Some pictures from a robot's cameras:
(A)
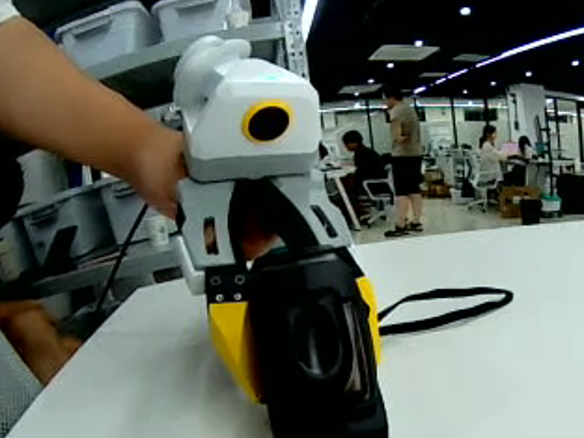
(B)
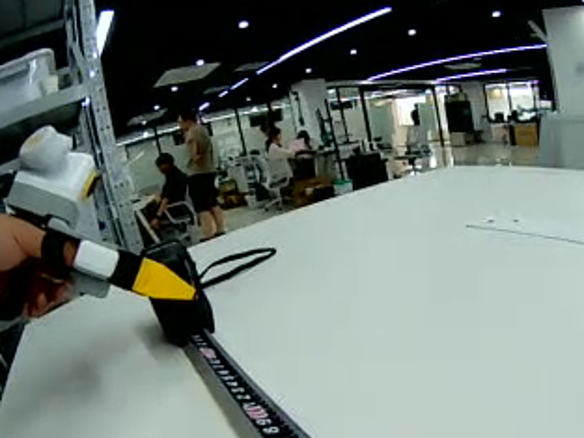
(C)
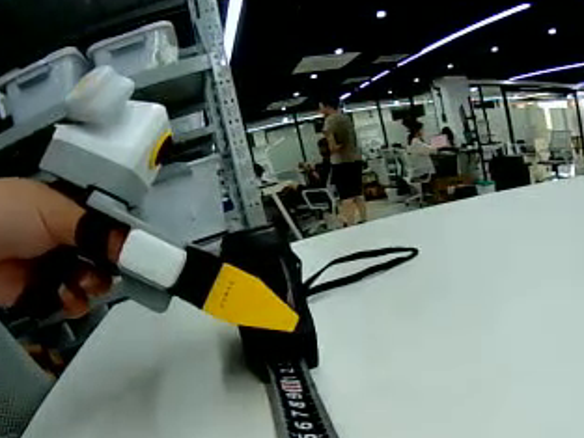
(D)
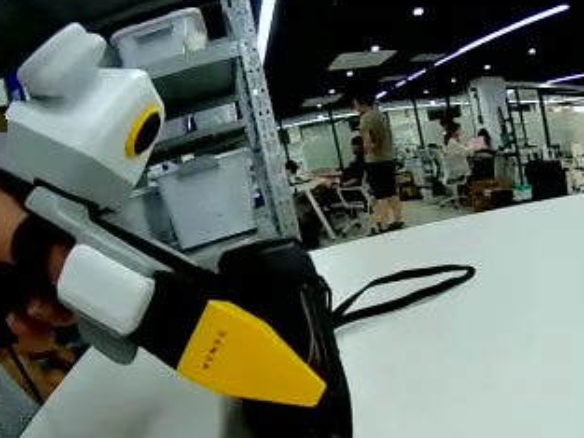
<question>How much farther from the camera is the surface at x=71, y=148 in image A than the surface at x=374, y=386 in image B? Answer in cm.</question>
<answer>7.1 centimeters</answer>
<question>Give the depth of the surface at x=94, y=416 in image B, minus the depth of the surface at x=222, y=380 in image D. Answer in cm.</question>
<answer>11.0 centimeters</answer>
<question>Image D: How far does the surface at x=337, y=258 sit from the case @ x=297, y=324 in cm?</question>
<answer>about 34.5 centimeters</answer>
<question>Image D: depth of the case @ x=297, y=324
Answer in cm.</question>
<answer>about 14.7 centimeters</answer>
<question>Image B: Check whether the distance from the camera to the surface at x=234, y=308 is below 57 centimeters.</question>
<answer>yes</answer>
